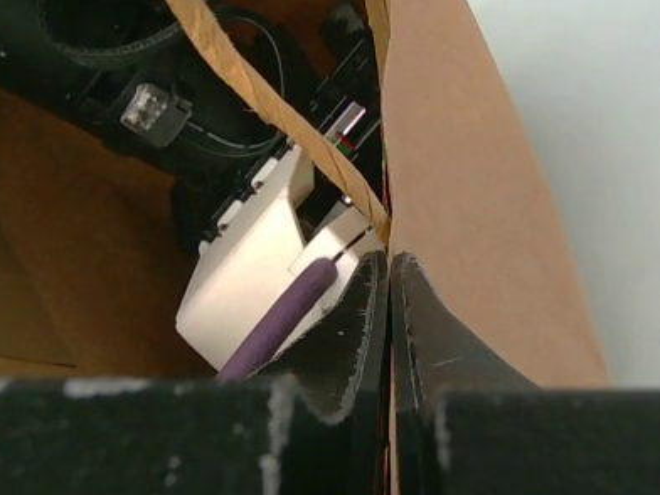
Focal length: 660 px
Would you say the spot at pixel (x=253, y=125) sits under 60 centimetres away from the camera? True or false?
true
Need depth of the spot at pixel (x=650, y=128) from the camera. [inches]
about 16.7 inches
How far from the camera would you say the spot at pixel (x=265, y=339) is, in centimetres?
about 18.7 centimetres
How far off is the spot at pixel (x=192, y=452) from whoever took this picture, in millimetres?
about 36 millimetres
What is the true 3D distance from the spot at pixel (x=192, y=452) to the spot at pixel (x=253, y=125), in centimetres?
about 23.0 centimetres
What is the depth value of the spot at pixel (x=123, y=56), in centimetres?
about 21.2 centimetres
